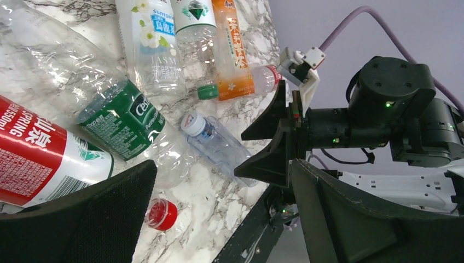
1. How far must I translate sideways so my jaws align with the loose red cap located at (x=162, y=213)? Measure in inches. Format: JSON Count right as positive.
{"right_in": -2.7}
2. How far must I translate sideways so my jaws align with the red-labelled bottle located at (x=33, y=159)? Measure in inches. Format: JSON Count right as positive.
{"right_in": -4.8}
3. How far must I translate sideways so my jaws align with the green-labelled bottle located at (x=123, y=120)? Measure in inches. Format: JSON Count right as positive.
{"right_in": -3.6}
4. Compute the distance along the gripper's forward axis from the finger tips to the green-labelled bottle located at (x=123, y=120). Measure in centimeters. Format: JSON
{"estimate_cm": 6.6}
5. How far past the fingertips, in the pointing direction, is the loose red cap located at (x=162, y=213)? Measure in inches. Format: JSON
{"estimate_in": 0.6}
